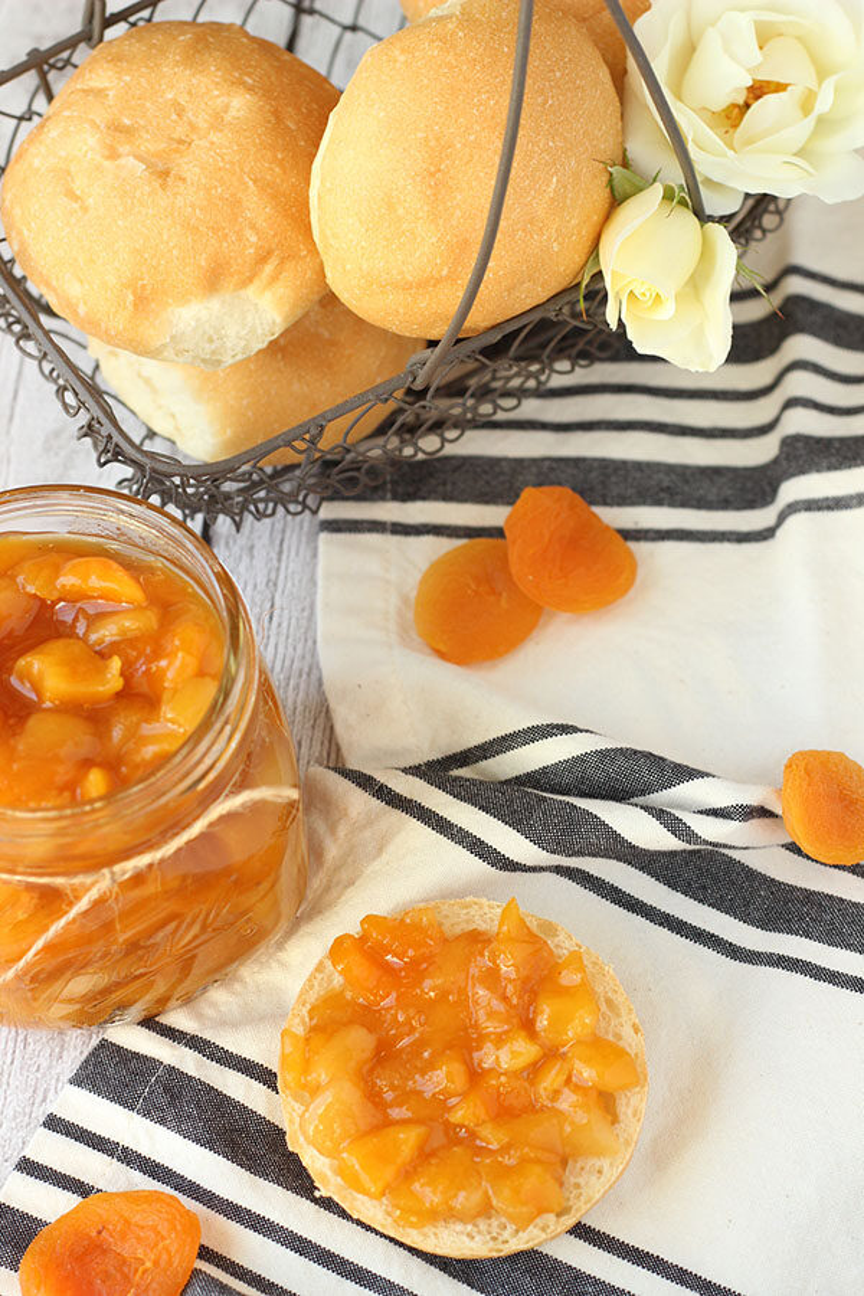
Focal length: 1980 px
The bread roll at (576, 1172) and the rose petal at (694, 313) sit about 20.9 cm from each other.
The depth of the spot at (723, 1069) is 50.3 cm.
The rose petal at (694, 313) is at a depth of 48.6 cm.
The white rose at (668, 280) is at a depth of 47.3 cm.
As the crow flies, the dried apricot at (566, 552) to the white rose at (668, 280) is 10.0 cm.
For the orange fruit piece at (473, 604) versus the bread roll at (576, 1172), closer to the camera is the bread roll.
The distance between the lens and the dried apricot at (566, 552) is 54.9 cm.
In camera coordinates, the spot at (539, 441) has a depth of 59.1 cm.
